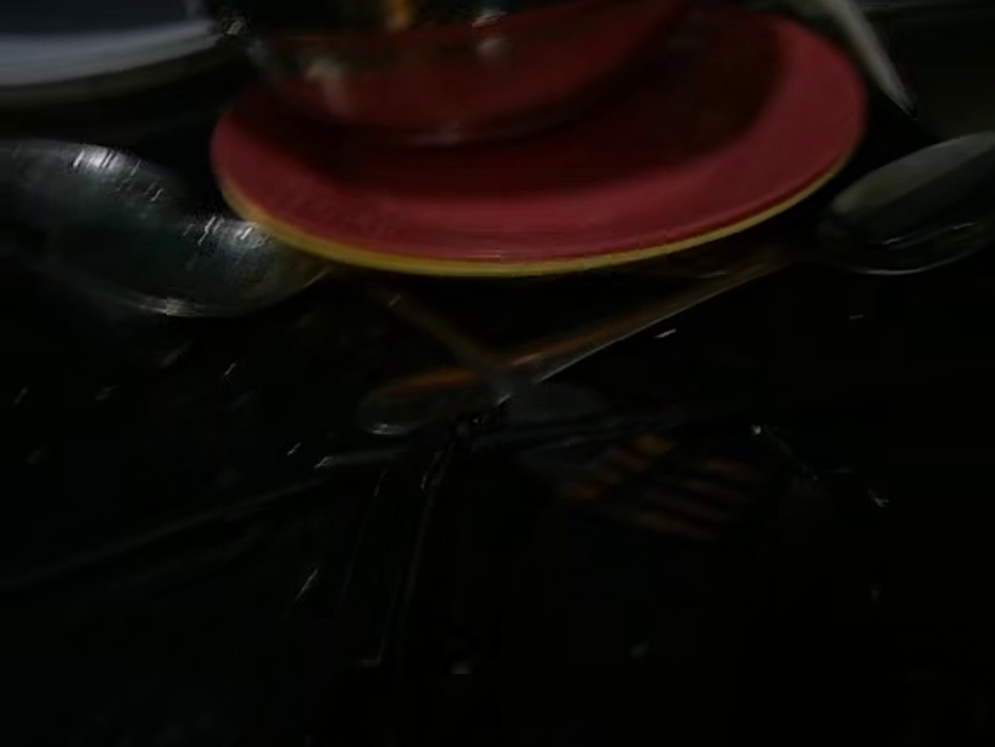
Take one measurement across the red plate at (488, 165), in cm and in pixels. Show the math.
Real span ≈ 19.1 cm
Endpoints: (243, 210), (863, 98)
Span in the image = √((863 − 243)² + (210 − 98)²) = 630 px
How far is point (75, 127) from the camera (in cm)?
30.8
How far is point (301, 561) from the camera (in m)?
0.137
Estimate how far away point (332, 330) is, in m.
0.187
